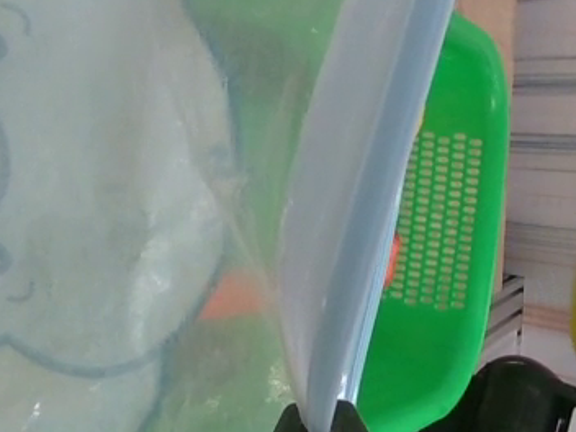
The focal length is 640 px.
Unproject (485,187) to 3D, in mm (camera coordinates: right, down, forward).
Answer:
(150, -22, 479)

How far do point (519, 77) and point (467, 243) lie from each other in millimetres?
409

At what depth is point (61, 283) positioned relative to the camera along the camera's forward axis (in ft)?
0.944

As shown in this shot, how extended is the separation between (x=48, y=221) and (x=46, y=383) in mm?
71

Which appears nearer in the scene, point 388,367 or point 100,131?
point 100,131

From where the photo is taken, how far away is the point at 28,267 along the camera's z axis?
0.912 feet

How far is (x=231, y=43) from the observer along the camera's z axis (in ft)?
1.128

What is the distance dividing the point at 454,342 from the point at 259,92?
0.248 m

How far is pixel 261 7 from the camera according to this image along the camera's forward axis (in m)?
0.356

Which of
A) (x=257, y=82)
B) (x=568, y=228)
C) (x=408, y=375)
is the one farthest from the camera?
(x=568, y=228)

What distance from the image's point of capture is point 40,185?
0.915ft

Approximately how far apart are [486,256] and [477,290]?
1.06 inches

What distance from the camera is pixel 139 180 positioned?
12.28 inches

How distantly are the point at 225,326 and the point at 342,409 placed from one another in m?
0.254

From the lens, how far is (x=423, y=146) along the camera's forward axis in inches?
19.29

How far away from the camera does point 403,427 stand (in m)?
0.395

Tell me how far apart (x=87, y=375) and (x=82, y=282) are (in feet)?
0.140

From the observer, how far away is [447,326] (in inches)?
18.87

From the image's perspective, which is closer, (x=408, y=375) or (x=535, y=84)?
(x=408, y=375)

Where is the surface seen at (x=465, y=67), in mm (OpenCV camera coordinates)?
(127, -106, 452)

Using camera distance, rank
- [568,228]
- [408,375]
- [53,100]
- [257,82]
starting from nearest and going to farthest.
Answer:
[53,100] < [257,82] < [408,375] < [568,228]

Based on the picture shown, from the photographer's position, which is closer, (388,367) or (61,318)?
(61,318)

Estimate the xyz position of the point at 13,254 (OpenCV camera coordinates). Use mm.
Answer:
(-116, 16, 273)
